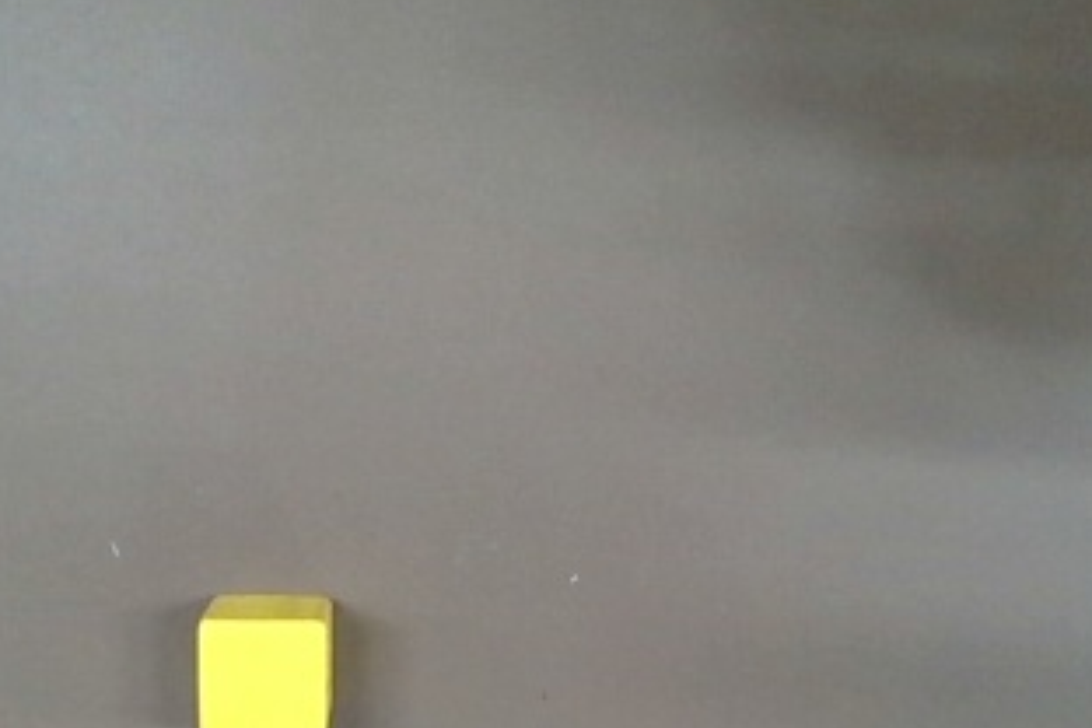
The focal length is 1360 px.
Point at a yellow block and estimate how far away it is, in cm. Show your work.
Position in the image: (271, 666)
Edges: (197, 670), (334, 670)
Span in pixels = 334 - 197 = 137 px
Real span: about 5.2 cm
Distance = focal length * real span / span in pixels = 1360 * 5.2 / 137 = 51.6 cm
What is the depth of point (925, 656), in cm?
56.8
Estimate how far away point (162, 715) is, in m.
0.579
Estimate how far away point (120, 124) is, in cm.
53.5
